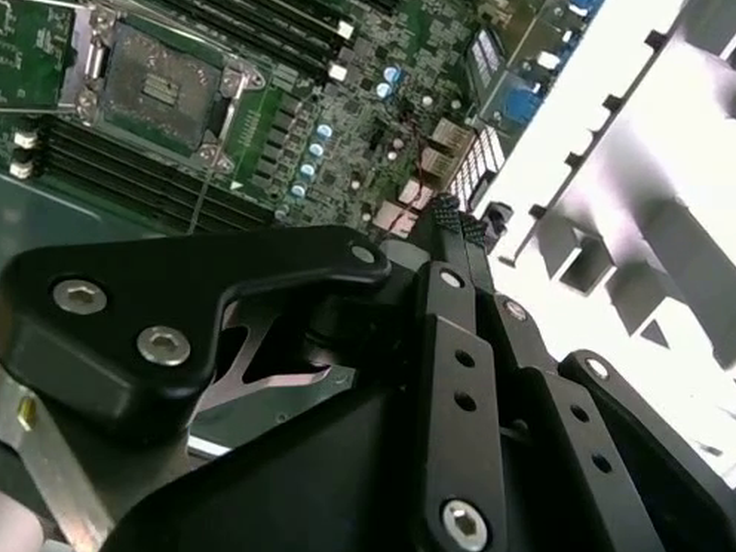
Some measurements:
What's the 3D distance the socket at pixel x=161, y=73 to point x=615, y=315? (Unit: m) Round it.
approximately 0.33 metres
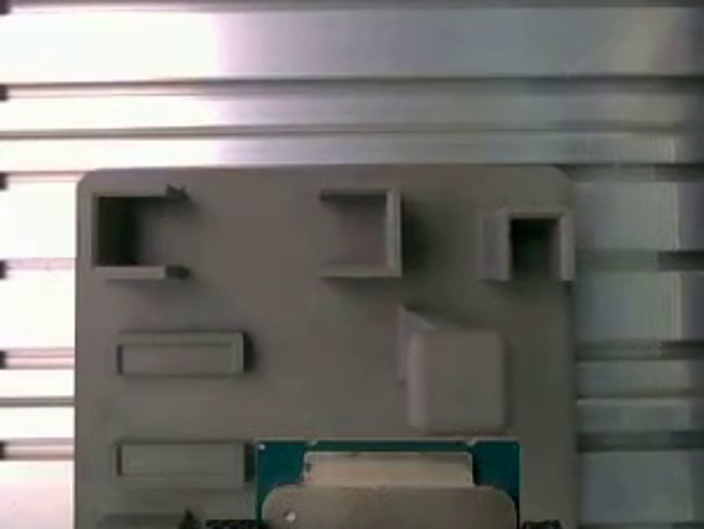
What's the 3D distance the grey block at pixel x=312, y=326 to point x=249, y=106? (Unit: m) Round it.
approximately 0.10 metres
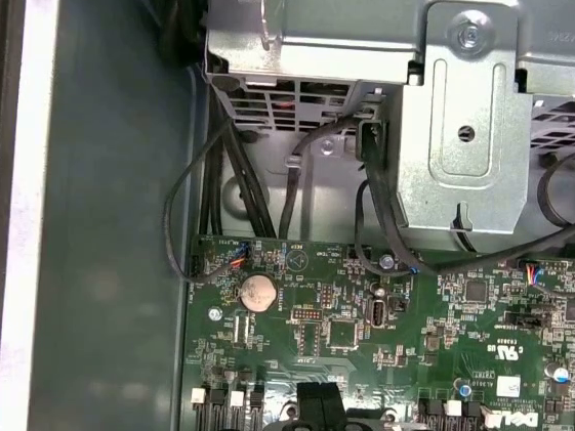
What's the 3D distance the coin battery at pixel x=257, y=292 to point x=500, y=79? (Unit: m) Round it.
approximately 0.15 metres
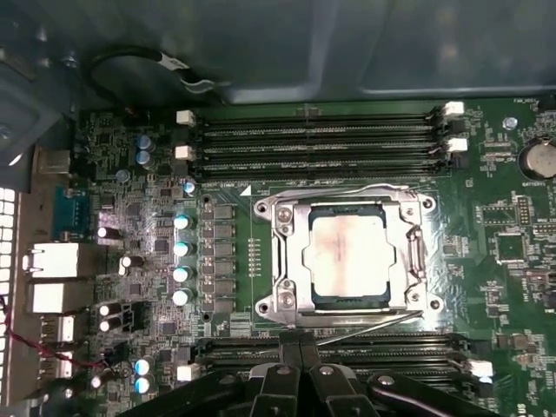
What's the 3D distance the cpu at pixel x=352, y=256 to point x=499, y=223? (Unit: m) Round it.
approximately 0.09 metres
